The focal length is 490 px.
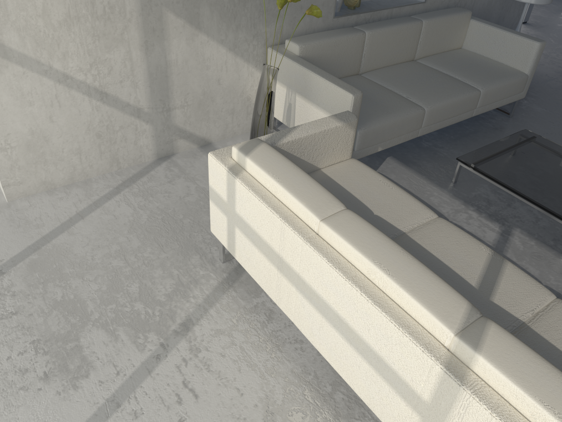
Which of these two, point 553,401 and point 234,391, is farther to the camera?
point 234,391

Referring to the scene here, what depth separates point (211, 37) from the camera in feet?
9.37

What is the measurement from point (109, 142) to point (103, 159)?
0.37 feet

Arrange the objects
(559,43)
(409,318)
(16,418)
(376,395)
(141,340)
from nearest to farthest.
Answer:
(409,318) → (376,395) → (16,418) → (141,340) → (559,43)

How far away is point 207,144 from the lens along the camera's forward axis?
3.25 meters

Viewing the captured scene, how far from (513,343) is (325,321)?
0.62 meters

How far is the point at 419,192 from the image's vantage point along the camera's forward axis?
2960 mm

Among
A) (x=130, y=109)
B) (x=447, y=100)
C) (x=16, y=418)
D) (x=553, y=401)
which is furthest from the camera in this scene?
(x=447, y=100)

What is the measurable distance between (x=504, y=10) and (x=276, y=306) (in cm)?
377

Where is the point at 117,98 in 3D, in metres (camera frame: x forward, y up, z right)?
(2.71, 0.62, -0.90)

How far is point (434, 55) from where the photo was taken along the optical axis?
376cm

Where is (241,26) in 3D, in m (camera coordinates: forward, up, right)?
(2.93, 1.10, -0.23)

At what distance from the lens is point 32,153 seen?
2594 millimetres

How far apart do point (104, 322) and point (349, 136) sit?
1414mm

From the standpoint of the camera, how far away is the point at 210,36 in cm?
285

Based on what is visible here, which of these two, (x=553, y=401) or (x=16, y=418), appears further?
(x=16, y=418)

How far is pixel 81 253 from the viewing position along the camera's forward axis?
2.38m

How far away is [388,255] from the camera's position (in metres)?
1.52

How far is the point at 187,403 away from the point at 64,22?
6.01ft

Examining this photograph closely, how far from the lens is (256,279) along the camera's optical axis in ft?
6.81

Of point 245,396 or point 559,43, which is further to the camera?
point 559,43

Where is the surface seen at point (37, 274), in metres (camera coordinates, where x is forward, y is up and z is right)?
(2.26, -0.29, -1.12)

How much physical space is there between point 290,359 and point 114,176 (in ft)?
5.22
